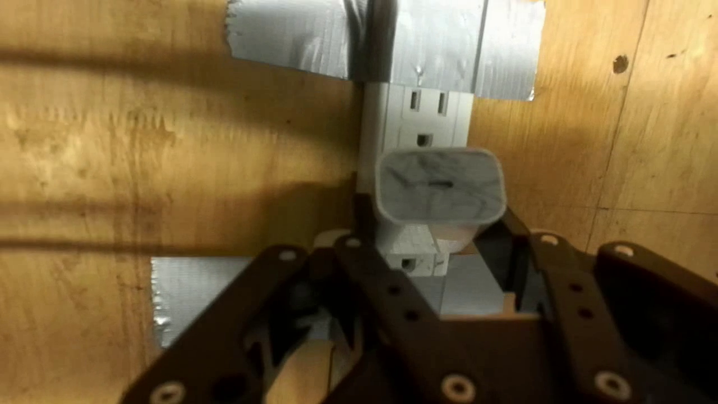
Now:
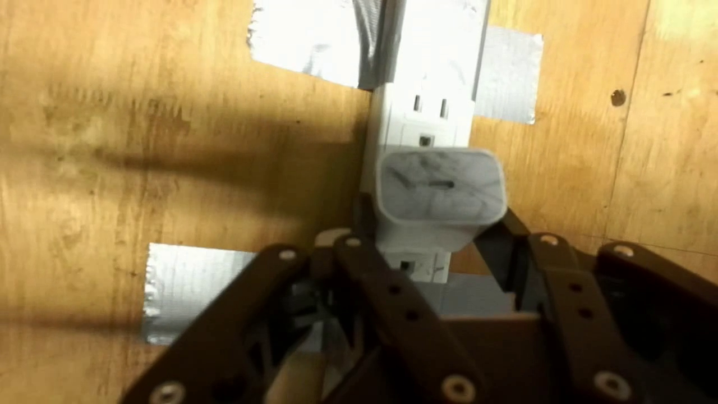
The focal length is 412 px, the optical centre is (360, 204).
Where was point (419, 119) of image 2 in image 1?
[417, 117]
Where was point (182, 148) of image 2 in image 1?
[170, 160]
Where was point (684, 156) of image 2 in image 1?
[682, 119]
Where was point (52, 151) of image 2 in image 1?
[33, 177]
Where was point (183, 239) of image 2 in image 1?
[184, 250]
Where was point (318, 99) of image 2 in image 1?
[308, 94]
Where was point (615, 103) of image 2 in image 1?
[616, 70]
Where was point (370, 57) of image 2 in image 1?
[360, 44]
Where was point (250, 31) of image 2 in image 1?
[227, 26]
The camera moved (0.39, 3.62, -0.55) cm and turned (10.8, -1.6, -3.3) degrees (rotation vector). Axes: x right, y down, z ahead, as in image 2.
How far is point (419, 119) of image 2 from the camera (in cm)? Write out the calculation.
Match in image 1: (417, 117)
Lens distortion: small
Without the rotation = (417, 117) rotated by (-10.8, 1.6, 3.3) degrees = (430, 199)
Disparity in y = 199 - 119 = 80 px
Pixels from centre = 199 - 204 = -5 px
Depth = (focal length × move down - pixels from centre × move ahead) / disparity = (412 × 3.62 - (-5) × (-0.55)) / 80 = (1491.44 - 2.75) / 80 = 1488.69 / 80 = 18.6 cm
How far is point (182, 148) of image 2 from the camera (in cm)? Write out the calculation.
Match in image 1: (170, 160)
Lens distortion: small
Without the rotation = (170, 160) rotated by (-10.8, 1.6, 3.3) degrees = (185, 228)
Disparity in y = 228 - 148 = 80 px
Pixels from centre = 228 - 204 = 24 px
Depth = (focal length × move down - pixels from centre × move ahead) / disparity = (412 × 3.62 - 24 × (-0.55)) / 80 = (1491.44 - (-13.2)) / 80 = 1504.64 / 80 = 18.8 cm
